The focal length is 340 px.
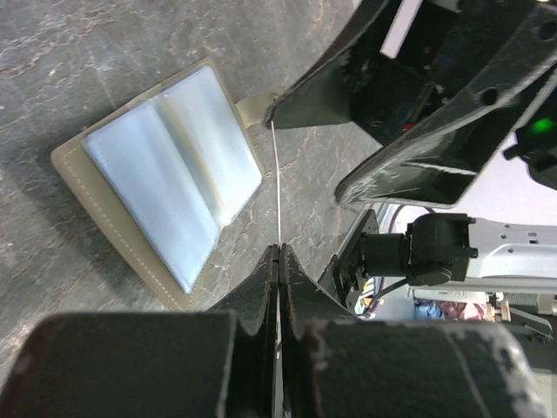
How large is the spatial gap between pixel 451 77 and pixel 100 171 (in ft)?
0.625

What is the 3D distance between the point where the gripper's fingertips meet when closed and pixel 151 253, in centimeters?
7.6

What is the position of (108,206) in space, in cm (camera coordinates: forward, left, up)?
(16.5, 8.5, 0.2)

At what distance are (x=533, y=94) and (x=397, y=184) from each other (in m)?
0.072

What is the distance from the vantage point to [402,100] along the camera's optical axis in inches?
8.42

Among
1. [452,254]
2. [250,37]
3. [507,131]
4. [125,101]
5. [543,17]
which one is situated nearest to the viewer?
[543,17]

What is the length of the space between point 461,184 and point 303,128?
0.228 meters

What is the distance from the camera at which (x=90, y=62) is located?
17.3 centimetres

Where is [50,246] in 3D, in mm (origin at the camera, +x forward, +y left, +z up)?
(151, 104, -17)

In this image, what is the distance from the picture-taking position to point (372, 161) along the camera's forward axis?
0.523ft

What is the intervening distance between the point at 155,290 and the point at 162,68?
137 mm

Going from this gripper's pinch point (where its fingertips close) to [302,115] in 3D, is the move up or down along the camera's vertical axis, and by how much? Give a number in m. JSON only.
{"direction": "up", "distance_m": 0.079}

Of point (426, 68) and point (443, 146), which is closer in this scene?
point (443, 146)

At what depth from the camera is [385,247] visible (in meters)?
0.472

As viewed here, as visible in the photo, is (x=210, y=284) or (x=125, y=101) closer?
(x=125, y=101)

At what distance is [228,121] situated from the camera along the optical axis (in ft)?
0.828

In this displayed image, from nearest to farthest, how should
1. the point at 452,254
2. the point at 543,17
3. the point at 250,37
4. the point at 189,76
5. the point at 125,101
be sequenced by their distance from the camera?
the point at 543,17 < the point at 125,101 < the point at 189,76 < the point at 250,37 < the point at 452,254

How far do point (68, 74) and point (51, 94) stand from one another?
1.5 centimetres

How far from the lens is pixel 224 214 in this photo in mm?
236

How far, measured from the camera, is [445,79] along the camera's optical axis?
7.51 inches

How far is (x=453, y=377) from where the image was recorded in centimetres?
3.0

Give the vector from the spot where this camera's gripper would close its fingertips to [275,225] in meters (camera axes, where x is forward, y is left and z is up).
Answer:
(0.169, 0.006, 0.005)

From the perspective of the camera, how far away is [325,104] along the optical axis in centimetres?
21.8

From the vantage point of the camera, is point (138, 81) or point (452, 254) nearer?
point (138, 81)

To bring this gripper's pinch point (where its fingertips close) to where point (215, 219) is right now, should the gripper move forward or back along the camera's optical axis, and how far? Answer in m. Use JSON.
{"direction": "forward", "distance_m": 0.079}

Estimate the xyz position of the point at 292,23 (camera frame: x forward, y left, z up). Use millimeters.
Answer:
(382, -10, 211)

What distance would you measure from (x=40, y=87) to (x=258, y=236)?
7.26 inches
